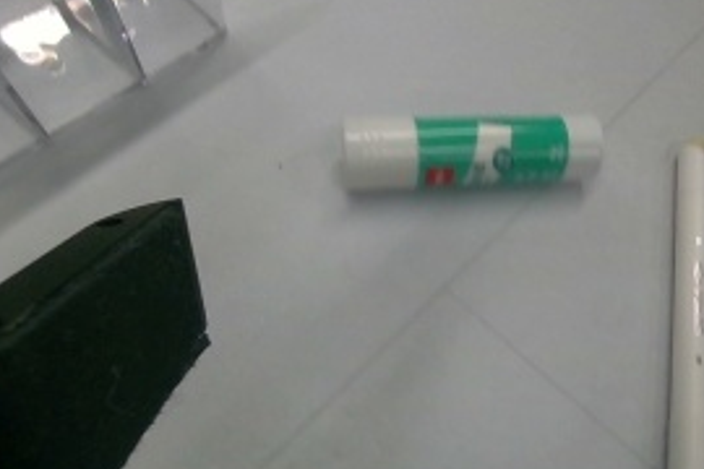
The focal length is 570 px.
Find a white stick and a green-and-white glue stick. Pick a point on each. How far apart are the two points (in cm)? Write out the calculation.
White stick: at (687, 423), depth ≈ 18.2 cm
Green-and-white glue stick: at (408, 152), depth ≈ 19.6 cm
Offset across the image ≈ 12.8 cm
Depth offset = 19.6 - 18.2 = 1.4 cm
Distance = √(offset across the image² + depth offset²) = √(12.8² + 1.4²) = 12.9 cm
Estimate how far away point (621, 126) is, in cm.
24.6
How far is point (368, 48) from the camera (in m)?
0.245
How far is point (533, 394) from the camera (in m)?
0.189
